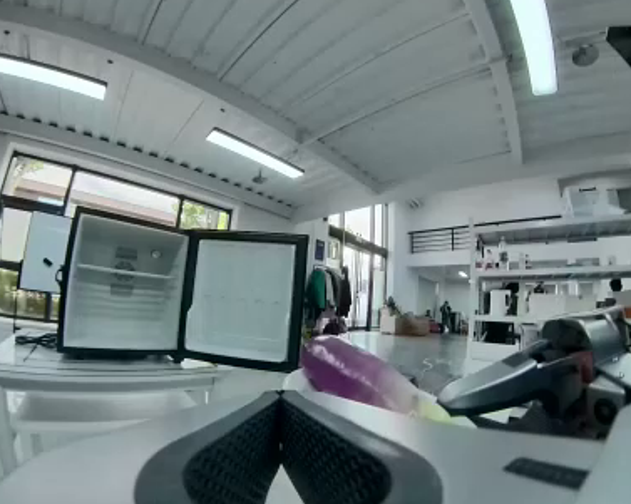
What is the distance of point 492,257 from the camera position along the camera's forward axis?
243.6cm

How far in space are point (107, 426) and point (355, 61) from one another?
8.714ft

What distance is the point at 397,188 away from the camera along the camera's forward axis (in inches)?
144.93

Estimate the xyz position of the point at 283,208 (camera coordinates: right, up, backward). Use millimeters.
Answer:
(-590, 831, -4743)

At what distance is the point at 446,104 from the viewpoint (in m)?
2.188

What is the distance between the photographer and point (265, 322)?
0.797 m

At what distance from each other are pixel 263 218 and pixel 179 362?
386.2 cm

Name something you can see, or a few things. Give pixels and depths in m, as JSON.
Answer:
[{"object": "fridge", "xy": [128, 287], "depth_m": 0.844}]

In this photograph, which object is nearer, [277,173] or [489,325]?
[489,325]

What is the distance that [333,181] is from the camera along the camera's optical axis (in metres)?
3.880

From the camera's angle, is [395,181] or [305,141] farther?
[395,181]

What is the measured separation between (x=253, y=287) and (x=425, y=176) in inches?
131.75

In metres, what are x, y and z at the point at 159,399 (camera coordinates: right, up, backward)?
(-0.563, -0.549, -0.734)

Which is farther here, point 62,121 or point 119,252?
point 62,121

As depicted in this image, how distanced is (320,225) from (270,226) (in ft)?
3.411

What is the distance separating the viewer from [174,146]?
295.4 centimetres

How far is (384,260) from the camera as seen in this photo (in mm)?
5110

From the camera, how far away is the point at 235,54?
1.718 meters
